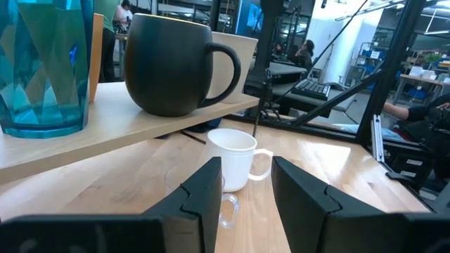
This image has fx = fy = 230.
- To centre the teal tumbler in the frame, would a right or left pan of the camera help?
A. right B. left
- B
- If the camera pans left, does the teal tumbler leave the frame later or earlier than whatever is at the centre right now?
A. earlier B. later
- B
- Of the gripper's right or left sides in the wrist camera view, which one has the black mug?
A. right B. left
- B
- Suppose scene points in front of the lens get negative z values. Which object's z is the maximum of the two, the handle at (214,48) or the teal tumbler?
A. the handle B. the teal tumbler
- B
